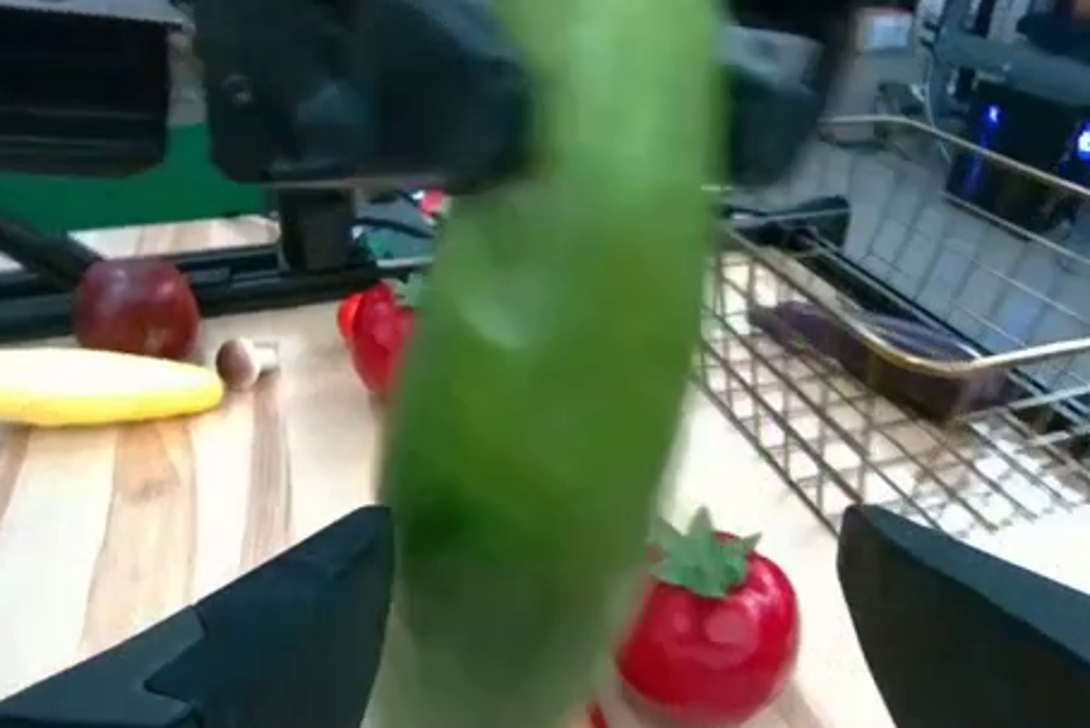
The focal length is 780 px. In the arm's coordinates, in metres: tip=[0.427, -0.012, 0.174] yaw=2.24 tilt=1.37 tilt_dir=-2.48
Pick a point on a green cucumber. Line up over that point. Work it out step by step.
Green cucumber: pixel (548, 359)
Where the gripper would land: (636, 546)
Gap right in the image ≈ -0.011 m
Gap up in the image ≈ 0.006 m
Image right, in the arm's axes = (cos(yaw), sin(yaw)) = (cos(2.24), sin(2.24)) = (-0.620, 0.784)
Image up, in the arm's axes = (-sin(yaw), cos(yaw)) = (-0.784, -0.620)
Move = gap right * image right + gap up * image up = -0.011 * (-0.620, 0.784) + 0.006 * (-0.784, -0.620) = (0.002, -0.012) m
Goal = tip + move = (0.427, -0.012) + (0.002, -0.012) = (0.429, -0.024) m
Length of the move = sqrt(0.002^2 + (-0.012)^2) = 0.012 m
Lined up before the move (within 0.02 m)? 0.012 < 0.02, so yes
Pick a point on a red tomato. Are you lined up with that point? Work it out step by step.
Red tomato: pixel (382, 315)
Where the gripper would land: (636, 546)
Gap right in the image ≈ -0.106 m
Gap up in the image ≈ 0.306 m
Image right, in the arm's axes = (cos(yaw), sin(yaw)) = (cos(2.24), sin(2.24)) = (-0.620, 0.784)
Image up, in the arm's axes = (-sin(yaw), cos(yaw)) = (-0.784, -0.620)
Move = gap right * image right + gap up * image up = -0.106 * (-0.620, 0.784) + 0.306 * (-0.784, -0.620) = (-0.174, -0.273) m
Goal = tip + move = (0.427, -0.012) + (-0.174, -0.273) = (0.253, -0.285) m
Length of the move = sqrt((-0.174)^2 + (-0.273)^2) = 0.324 m
Lined up (within 0.02 m)? 0.324 >= 0.02, so no
